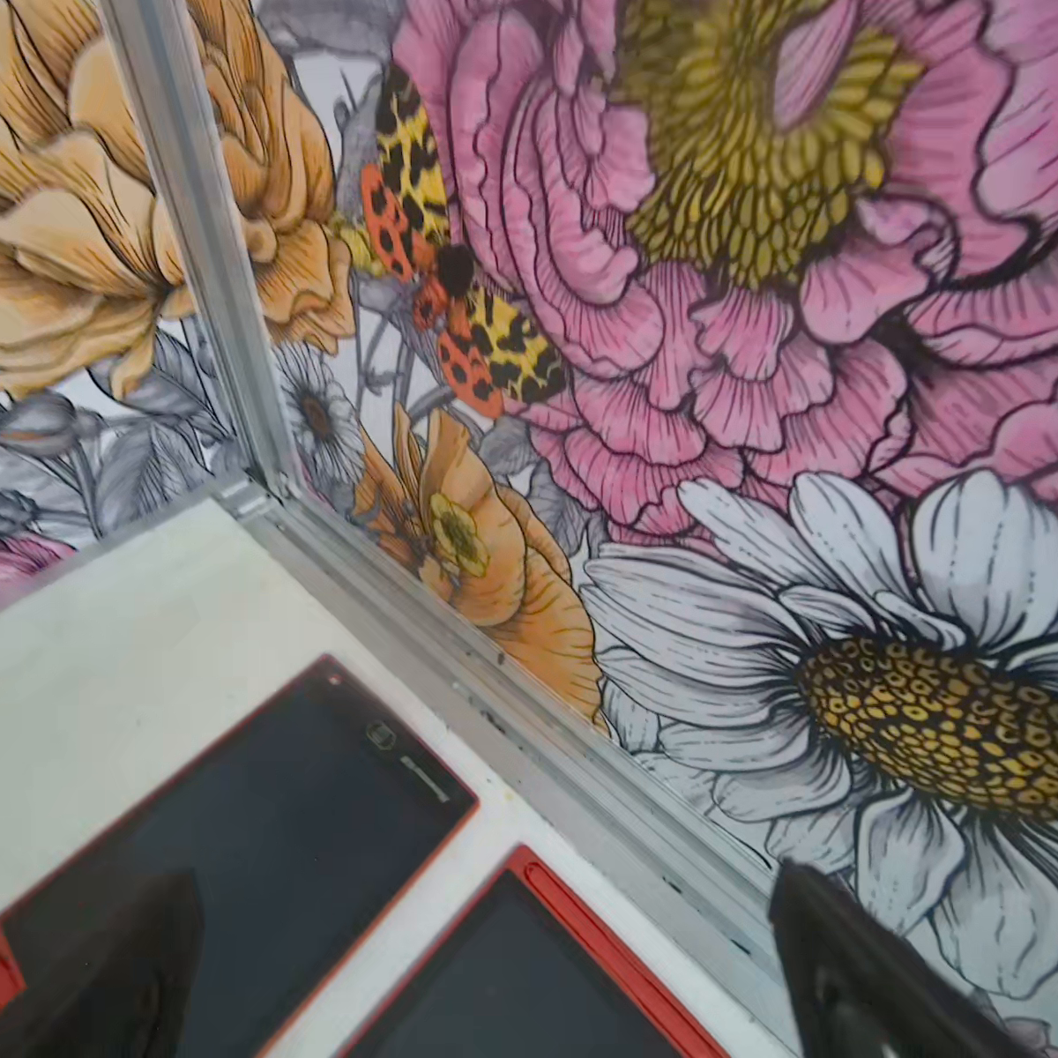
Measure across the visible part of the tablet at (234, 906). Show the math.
Real size: about 14.1 cm
Endpoints: (148, 798), (308, 998)
Apparent size = sqrt((308 - 148)^2 + (998 - 798)^2) = 256 px
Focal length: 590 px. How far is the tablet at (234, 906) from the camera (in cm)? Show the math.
Distance from the camera = focal length * real size / apparent size = 590 * 14.1 / 256 = 32.5 cm
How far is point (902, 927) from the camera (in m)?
0.302
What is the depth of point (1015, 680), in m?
0.210
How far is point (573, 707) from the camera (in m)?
0.434
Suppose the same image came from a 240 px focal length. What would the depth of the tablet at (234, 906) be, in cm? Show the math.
Distance from the camera = focal length * real size / apparent size = 240 * 14.1 / 256 = 13.2 cm
